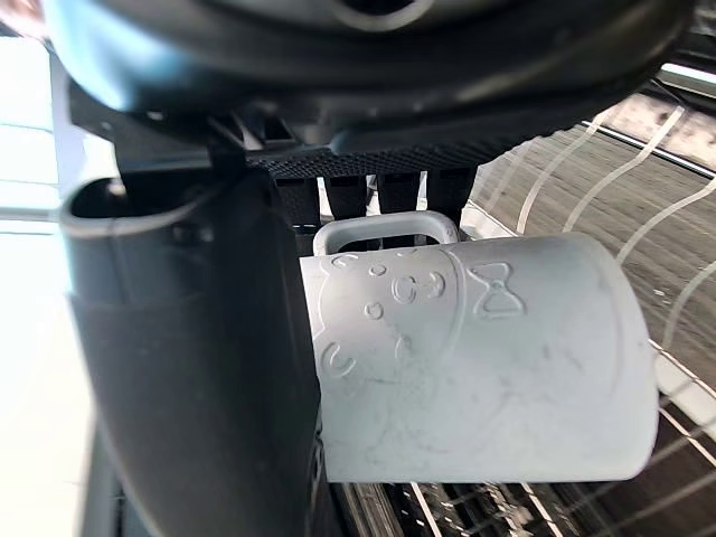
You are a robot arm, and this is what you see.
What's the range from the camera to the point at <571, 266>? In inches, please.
About 3.1 in.
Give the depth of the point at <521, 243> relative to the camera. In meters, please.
About 0.087 m.
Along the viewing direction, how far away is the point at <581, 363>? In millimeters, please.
About 71 mm.
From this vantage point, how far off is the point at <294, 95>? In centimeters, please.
About 4.7 cm.
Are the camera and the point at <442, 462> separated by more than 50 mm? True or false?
True.
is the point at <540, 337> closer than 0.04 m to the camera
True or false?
False.
